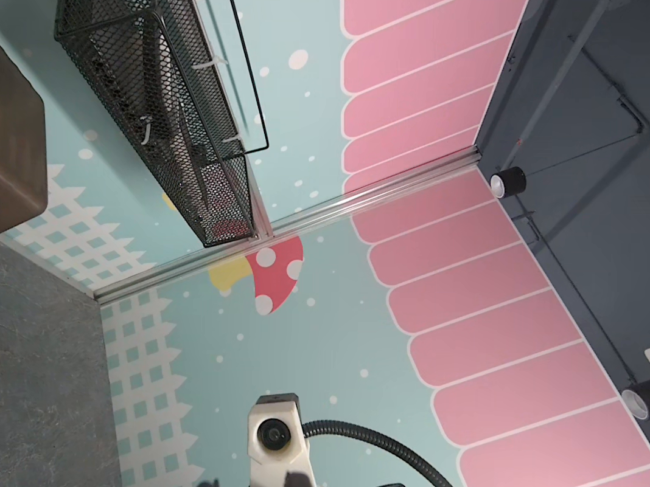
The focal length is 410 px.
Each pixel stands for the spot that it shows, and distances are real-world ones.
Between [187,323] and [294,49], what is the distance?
0.58 m

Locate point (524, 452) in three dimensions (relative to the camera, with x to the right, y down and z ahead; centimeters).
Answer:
(34.2, 34.8, 77.9)

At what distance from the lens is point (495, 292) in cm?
90.6

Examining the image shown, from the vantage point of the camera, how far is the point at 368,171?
0.95 metres

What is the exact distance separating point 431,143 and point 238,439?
71.8 cm

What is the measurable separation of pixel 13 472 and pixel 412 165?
0.93 m

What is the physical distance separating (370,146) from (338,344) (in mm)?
388

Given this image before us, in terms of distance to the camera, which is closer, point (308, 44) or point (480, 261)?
point (308, 44)

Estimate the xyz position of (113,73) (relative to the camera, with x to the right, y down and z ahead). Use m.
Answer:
(-0.178, -0.135, 0.327)

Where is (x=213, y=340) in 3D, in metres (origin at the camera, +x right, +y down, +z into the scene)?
(-0.253, 0.204, 0.879)

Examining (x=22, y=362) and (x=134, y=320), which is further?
(x=134, y=320)

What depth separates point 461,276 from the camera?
0.93 metres

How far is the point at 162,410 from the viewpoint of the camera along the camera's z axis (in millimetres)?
813

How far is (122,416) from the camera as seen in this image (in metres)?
0.81

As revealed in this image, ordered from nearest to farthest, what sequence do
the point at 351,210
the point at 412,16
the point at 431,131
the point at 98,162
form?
the point at 98,162
the point at 412,16
the point at 431,131
the point at 351,210

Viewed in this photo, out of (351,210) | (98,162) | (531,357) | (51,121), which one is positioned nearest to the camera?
(51,121)

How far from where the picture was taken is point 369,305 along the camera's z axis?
2.966ft

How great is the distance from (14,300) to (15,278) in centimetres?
4.0

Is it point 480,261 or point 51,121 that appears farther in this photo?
point 480,261

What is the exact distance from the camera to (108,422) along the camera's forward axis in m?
0.73

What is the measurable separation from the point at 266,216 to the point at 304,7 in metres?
0.39

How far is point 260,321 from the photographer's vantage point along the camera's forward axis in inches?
35.24

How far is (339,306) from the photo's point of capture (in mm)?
906
